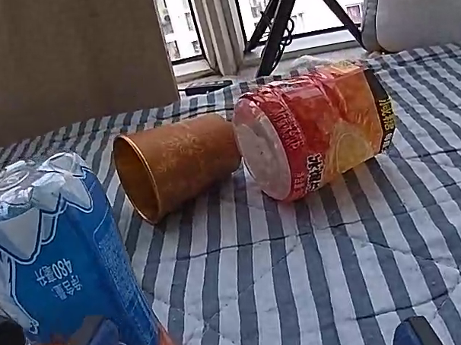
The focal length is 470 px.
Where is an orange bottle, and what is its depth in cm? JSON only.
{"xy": [313, 136], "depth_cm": 30.4}
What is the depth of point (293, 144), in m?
0.301
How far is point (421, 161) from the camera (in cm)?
35.3
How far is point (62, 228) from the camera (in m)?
0.160
